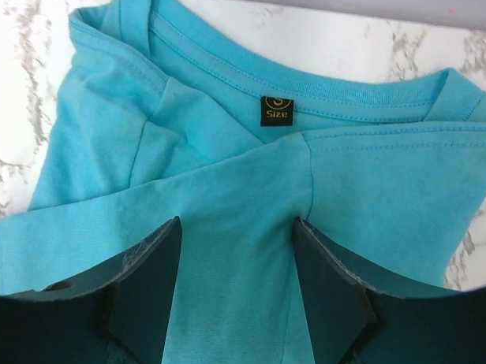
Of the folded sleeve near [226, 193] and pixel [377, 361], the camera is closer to pixel [377, 361].
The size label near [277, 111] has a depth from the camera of 15.9 centimeters.
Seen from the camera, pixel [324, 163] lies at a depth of 15.2 centimeters.
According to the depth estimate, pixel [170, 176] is 15.6 centimeters from the camera.
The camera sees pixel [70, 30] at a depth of 16.8 centimeters.
